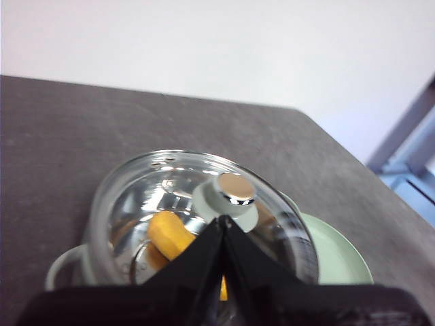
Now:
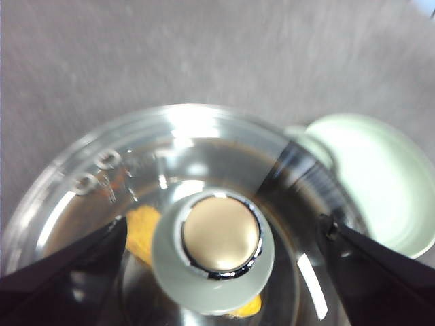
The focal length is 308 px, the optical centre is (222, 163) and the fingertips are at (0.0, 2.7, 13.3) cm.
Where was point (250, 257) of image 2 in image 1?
[247, 199]
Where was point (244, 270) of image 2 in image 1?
[243, 203]
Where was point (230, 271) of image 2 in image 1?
[236, 200]
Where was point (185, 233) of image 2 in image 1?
[218, 180]
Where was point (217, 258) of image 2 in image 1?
[231, 194]
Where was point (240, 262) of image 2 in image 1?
[242, 199]
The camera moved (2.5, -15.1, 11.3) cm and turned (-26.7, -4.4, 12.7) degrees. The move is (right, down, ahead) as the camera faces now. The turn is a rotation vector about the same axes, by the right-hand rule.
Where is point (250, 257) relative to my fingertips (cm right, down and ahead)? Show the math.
Match in image 1: (247, 199)
Lens distortion: small
Corrected for the turn = (247, 199) rotated by (26.7, 4.4, -12.7) degrees = (265, 42)
Parallax in y = 42 − 257 = -215 px
Pixels from centre = 42 − 163 = -121 px
Depth = (focal length × move down − pixels from centre × move ahead) / parallax = (308 × (-15.1) − (-121) × 11.3) / (-215) = (-4650.8 − (-1367.3)) / (-215) = -3283.5 / (-215) = 15.3 cm
Right of the camera = (x − centre x) × depth / focal length = (250 − 222) × 15.3 / 308 = 1.4 cm
Down from the camera = (y − centre y) × depth / focal length = (257 − 163) × 15.3 / 308 = 4.7 cm
Offset = (right, down, depth) − fingertips = (1.4, 4.7, 15.3) − (0.0, 2.7, 13.3) = (1.4, 2.0, 2.0) cm
Between the fingers? no
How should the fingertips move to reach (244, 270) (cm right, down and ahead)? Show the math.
Match in image 1: (243, 203)
Lens distortion: small
Corrected for the turn = (243, 203) rotated by (26.7, 4.4, -12.7) degrees = (261, 47)
Parallax in y = 47 − 270 = -223 px
Pixels from centre = 47 − 163 = -116 px
Depth = (focal length × move down − pixels from centre × move ahead) / parallax = (308 × (-15.1) − (-116) × 11.3) / (-223) = (-4650.8 − (-1310.8)) / (-223) = -3340 / (-223) = 15.0 cm
Right of the camera = (x − centre x) × depth / focal length = (244 − 222) × 15.0 / 308 = 1.1 cm
Down from the camera = (y − centre y) × depth / focal length = (270 − 163) × 15.0 / 308 = 5.2 cm
Offset = (right, down, depth) − fingertips = (1.1, 5.2, 15.0) − (0.0, 2.7, 13.3) = (1.1, 2.5, 1.7) cm
Between the fingers? no
